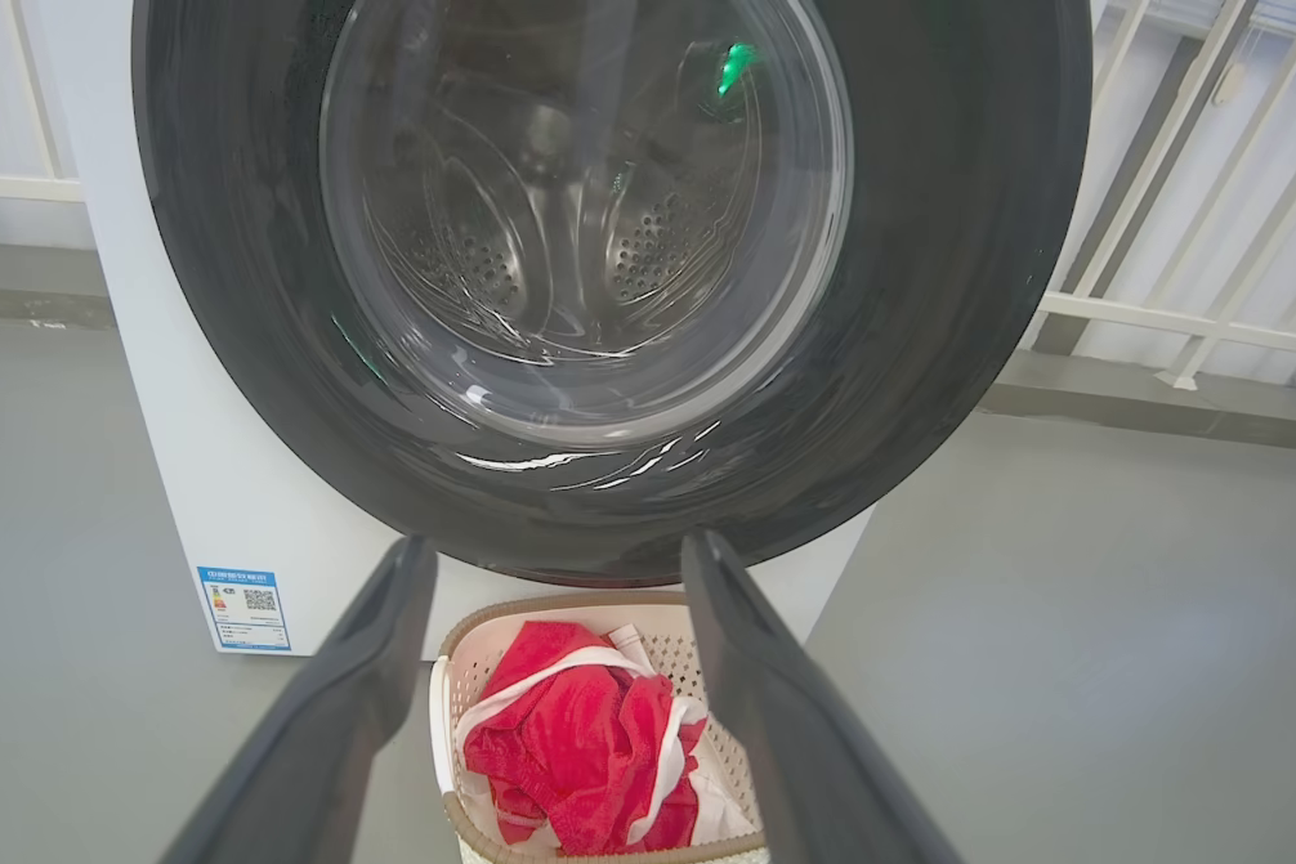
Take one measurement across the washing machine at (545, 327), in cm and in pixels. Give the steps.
Actual span ≈ 59.4 cm
Opposite edges: (119, 327), (1023, 327)
Apparent span = 1023 - 119 = 904 px
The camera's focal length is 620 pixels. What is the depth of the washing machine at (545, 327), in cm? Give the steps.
Depth = focal length · actual span / apparent span = 620 · 59.4 / 904 = 40.7 cm
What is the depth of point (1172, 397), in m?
1.38
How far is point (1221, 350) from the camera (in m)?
1.39
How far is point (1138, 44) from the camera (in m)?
1.11
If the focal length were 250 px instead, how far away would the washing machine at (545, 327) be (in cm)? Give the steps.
Depth = focal length · actual span / apparent span = 250 · 59.4 / 904 = 16.4 cm
